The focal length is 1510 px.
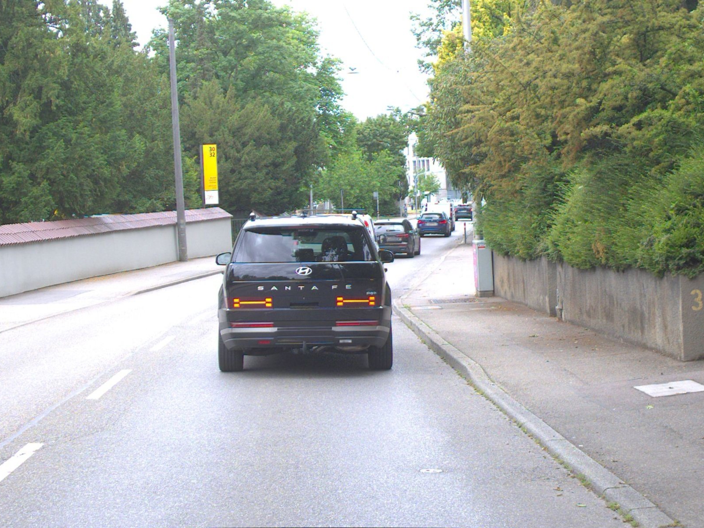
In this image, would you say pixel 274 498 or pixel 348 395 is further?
pixel 348 395

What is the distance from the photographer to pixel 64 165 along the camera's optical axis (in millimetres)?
44051

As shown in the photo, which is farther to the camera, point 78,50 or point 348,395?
point 78,50

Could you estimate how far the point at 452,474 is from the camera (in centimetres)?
952

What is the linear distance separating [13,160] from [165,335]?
25171 mm

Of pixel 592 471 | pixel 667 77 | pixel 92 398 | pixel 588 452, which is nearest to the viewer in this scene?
pixel 592 471

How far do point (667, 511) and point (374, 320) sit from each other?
7337 mm

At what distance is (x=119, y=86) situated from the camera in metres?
50.3

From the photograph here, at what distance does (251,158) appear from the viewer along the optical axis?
78.2 metres

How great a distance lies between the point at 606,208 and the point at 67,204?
28.6 m

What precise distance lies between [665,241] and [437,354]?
4273 mm

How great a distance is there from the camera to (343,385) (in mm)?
15003

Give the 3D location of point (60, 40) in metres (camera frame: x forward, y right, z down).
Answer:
(43.59, -8.47, -6.45)

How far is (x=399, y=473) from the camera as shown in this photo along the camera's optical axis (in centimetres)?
965

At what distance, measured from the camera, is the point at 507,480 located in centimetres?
928

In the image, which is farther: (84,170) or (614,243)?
(84,170)

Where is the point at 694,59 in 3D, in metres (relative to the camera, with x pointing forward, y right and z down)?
(17.32, 3.91, -2.32)

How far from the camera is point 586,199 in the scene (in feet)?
65.2

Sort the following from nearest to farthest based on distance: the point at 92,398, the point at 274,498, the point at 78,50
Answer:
the point at 274,498
the point at 92,398
the point at 78,50

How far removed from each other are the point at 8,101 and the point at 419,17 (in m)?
29.8

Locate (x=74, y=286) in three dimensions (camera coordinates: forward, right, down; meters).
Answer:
(40.50, -7.47, 0.61)

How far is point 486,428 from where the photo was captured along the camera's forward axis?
11644mm

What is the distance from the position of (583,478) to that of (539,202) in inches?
574
